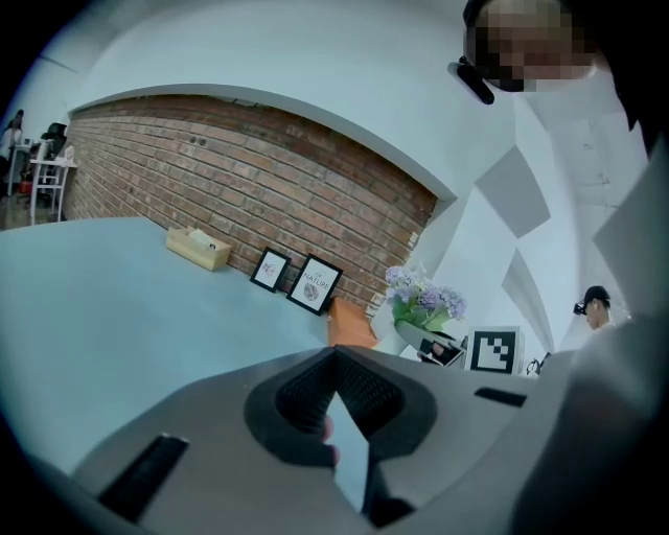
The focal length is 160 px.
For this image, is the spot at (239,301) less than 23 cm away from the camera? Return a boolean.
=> false
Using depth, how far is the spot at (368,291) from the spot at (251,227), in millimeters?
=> Roughly 563 mm.
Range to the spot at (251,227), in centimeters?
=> Its depth is about 58.1 cm.
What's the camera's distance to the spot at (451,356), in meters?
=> Approximately 0.169 m.
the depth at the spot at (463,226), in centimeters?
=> Its depth is about 44.9 cm.
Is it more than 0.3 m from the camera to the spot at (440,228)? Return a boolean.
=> true
